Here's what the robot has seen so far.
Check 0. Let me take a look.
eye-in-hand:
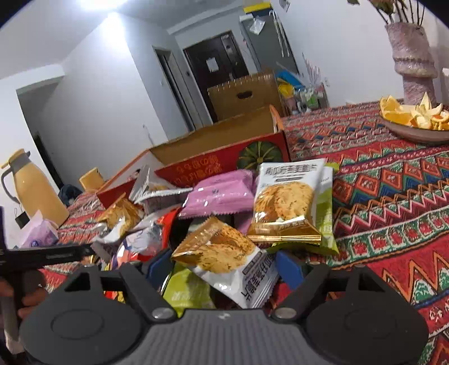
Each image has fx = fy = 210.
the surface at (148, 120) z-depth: 2618 mm
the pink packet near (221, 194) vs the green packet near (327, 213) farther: the pink packet
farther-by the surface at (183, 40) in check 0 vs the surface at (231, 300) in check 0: 3431 mm
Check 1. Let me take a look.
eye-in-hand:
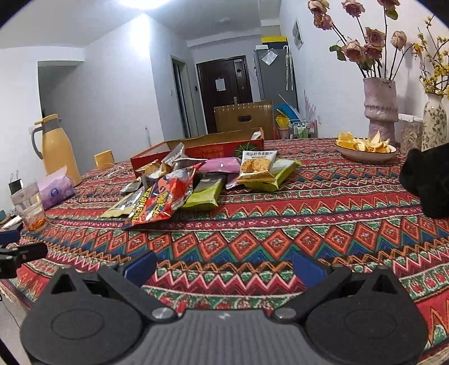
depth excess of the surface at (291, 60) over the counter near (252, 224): 2185 mm
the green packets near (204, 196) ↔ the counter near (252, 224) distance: 92 mm
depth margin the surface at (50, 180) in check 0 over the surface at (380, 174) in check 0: 1882 mm
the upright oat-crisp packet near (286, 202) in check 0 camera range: 165 mm
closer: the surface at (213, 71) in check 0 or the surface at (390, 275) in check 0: the surface at (390, 275) in check 0
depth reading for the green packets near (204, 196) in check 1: 316 mm
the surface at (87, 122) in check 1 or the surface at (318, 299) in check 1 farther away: the surface at (87, 122) in check 1
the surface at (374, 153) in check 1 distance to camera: 374 mm
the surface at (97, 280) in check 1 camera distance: 72 mm
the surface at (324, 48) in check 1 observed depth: 1149 mm
